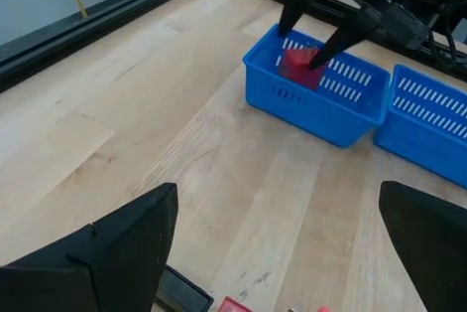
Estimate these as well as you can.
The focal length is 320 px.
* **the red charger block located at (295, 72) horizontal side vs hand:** right
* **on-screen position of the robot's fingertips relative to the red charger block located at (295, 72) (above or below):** below
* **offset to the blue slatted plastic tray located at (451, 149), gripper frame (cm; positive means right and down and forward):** [19.6, 6.8, 20.5]
